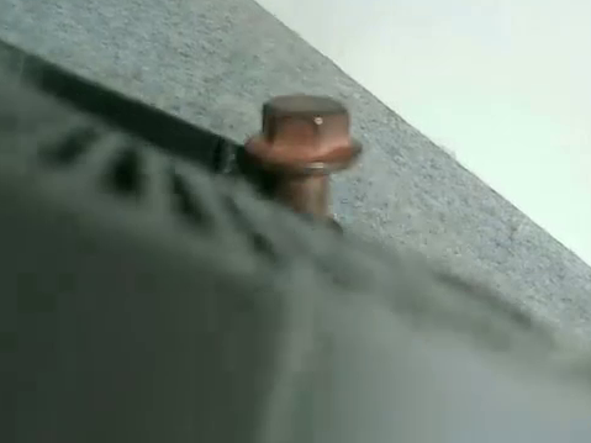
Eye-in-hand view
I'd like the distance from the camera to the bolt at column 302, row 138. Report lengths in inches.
3.6 in.
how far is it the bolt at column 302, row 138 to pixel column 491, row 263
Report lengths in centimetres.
30.5 cm.
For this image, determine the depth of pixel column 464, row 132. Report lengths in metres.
0.453 m.
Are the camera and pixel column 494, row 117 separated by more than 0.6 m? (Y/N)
N.
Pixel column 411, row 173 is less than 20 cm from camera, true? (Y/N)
N.
